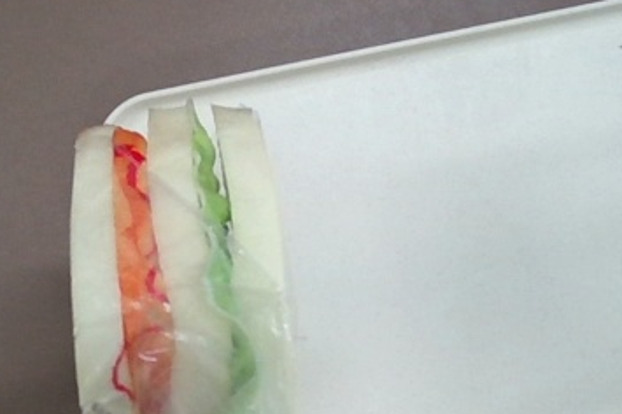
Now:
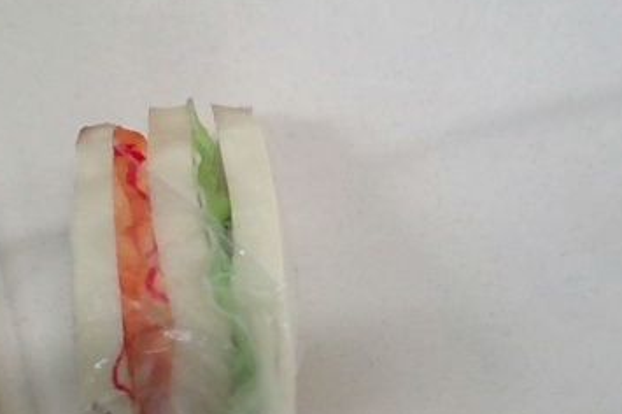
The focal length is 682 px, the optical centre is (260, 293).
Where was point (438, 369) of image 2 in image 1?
[409, 338]
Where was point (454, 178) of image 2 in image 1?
[415, 228]
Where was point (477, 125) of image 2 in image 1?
[427, 198]
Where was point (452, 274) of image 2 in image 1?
[415, 283]
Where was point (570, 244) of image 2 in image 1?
[479, 264]
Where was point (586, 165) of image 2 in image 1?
[486, 220]
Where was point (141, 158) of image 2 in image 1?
moved
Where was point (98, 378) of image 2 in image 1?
moved
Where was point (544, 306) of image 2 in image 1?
[466, 300]
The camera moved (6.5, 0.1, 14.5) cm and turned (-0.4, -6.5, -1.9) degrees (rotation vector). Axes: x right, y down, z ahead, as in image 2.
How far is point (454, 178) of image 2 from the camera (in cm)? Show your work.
Same point in image 1: (415, 228)
Lens distortion: small
Corrected for the turn = (415, 228) rotated by (0.4, 6.5, 1.9) degrees = (501, 228)
Shift in y = 228 - 178 = 50 px
Pixels from centre = 228 - 293 = -65 px
Depth = (focal length * move down - pixels from centre * move ahead) / shift = (682 * 0.1 - (-65) * 14.5) / 50 = (68.2 - (-942.5)) / 50 = 1010.7 / 50 = 20.2 cm
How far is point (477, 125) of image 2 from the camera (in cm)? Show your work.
Same point in image 1: (427, 198)
Lens distortion: small
Corrected for the turn = (427, 198) rotated by (0.4, 6.5, 1.9) degrees = (515, 197)
Shift in y = 197 - 125 = 72 px
Pixels from centre = 197 - 293 = -96 px
Depth = (focal length * move down - pixels from centre * move ahead) / shift = (682 * 0.1 - (-96) * 14.5) / 72 = (68.2 - (-1392)) / 72 = 1460.2 / 72 = 20.3 cm
